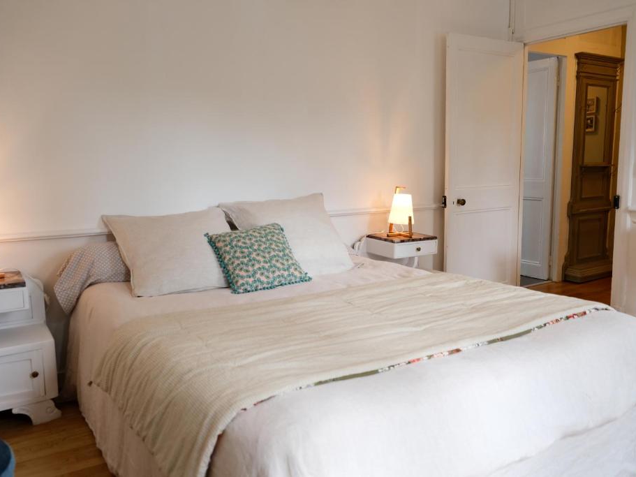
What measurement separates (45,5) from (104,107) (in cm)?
57

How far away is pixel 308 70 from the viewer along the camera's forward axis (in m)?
3.76

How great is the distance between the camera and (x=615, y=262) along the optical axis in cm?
403

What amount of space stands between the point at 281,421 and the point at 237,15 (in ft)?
9.10

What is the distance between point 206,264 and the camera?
284 centimetres

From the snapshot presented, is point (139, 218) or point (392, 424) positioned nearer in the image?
point (392, 424)

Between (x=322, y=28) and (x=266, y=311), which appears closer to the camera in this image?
(x=266, y=311)

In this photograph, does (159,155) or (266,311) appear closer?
(266,311)

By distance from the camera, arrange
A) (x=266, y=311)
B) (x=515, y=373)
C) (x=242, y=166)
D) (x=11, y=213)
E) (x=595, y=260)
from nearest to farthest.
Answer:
(x=515, y=373), (x=266, y=311), (x=11, y=213), (x=242, y=166), (x=595, y=260)

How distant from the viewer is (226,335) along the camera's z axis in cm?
199

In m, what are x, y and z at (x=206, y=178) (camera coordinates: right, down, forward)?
(-0.69, -0.37, 3.44)

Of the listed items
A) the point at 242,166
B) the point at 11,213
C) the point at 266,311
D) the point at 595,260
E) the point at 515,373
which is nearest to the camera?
the point at 515,373

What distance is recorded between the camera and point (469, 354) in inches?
70.4

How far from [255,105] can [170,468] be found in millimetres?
2500

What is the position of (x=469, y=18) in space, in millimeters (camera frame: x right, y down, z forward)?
(1215, -1764, 4474)

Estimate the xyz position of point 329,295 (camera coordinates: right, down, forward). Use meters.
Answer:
(0.05, 0.26, 2.57)

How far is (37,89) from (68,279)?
1006 millimetres

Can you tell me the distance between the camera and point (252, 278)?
2774 millimetres

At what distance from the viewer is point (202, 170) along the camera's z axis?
343 cm

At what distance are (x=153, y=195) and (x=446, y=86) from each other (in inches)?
92.0

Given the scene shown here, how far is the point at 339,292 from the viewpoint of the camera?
103 inches

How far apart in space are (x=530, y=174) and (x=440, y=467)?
15.4 feet

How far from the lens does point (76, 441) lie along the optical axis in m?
2.56
